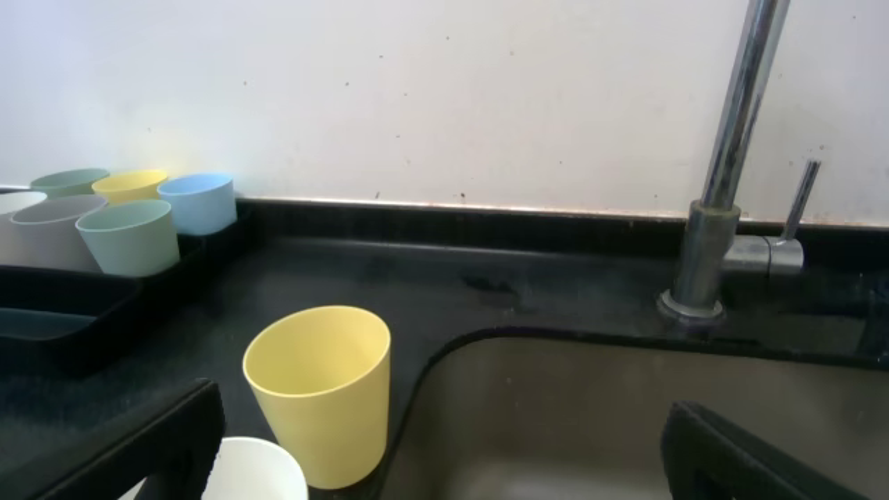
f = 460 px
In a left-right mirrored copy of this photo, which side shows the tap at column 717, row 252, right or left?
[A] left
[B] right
[A]
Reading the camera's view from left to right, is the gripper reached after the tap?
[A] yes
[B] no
[B]
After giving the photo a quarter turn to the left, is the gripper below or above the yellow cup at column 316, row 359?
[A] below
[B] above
[B]
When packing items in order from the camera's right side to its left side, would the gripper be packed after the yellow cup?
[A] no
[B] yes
[A]
